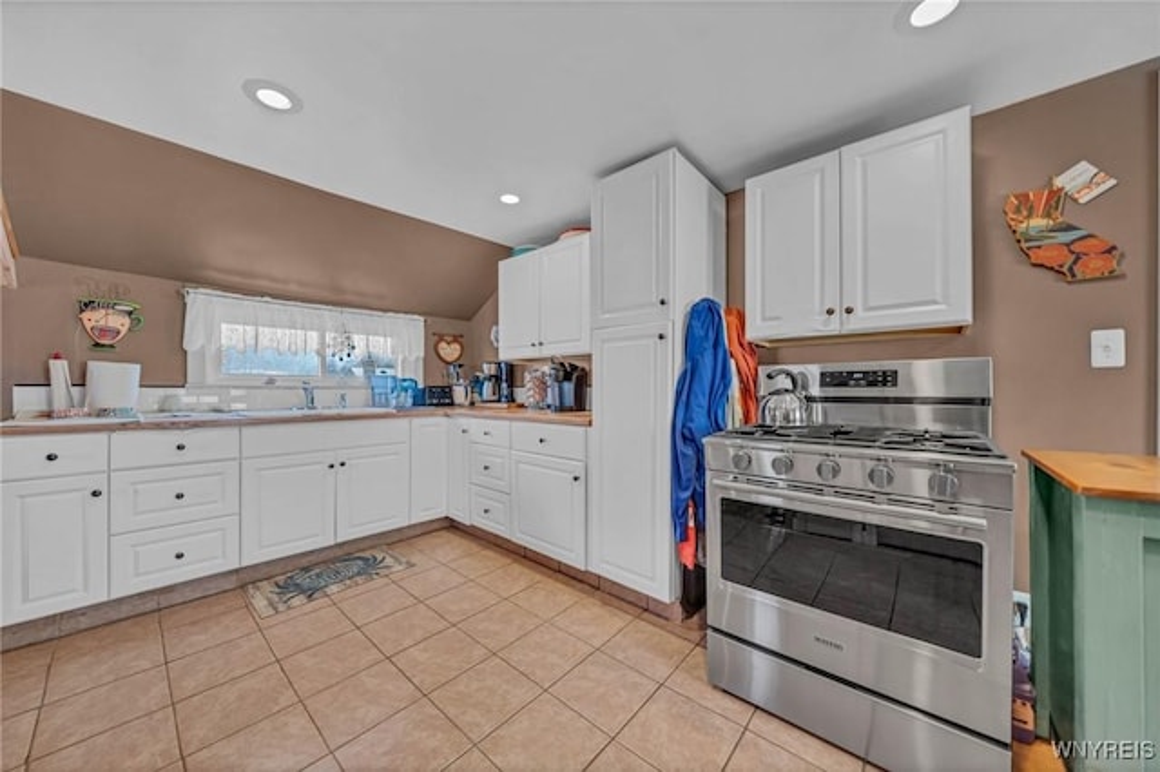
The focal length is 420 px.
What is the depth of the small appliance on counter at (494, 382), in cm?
361.1
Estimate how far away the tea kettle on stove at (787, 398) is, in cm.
198.9
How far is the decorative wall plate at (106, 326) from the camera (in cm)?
235.9
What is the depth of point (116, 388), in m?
2.328
